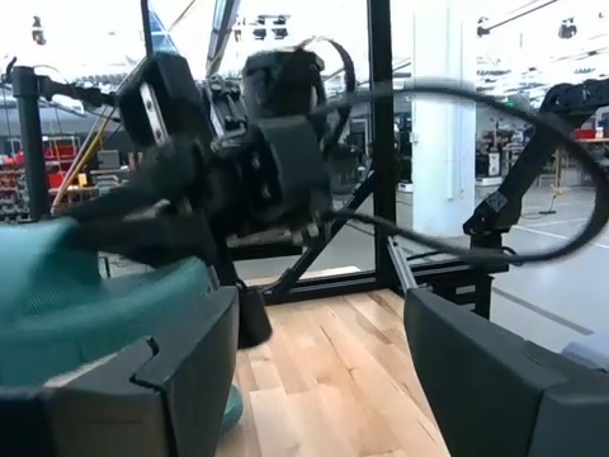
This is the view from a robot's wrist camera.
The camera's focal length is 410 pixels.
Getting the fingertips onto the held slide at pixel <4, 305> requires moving 10.7cm left, 1.6cm down and 2.6cm forward.
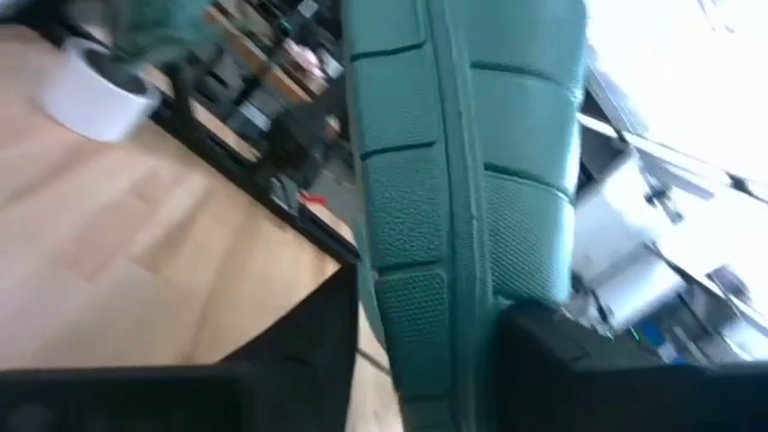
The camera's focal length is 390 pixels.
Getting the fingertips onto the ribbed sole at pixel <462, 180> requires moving 0.6cm right, 3.3cm up and 1.7cm back.
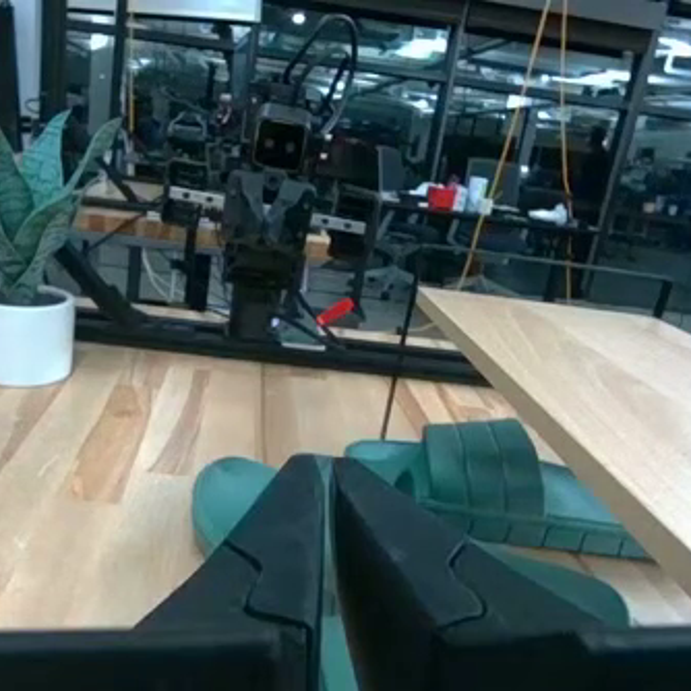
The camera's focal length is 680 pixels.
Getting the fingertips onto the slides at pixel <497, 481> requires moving 13.9cm right, 17.8cm down and 30.5cm forward.
